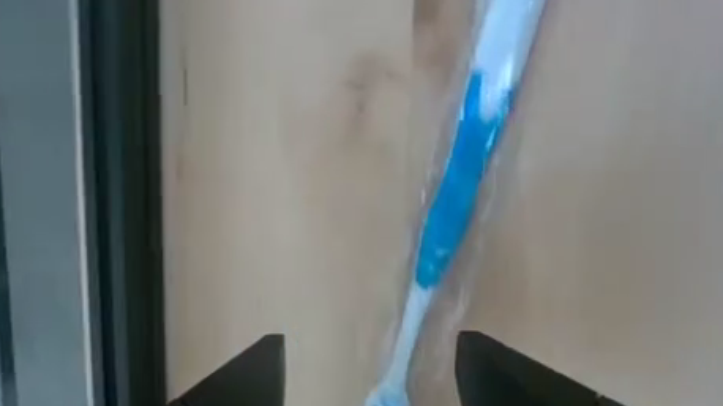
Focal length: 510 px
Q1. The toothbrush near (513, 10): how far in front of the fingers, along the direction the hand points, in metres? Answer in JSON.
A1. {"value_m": 0.05}

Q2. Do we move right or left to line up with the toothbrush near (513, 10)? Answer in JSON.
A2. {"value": "right"}

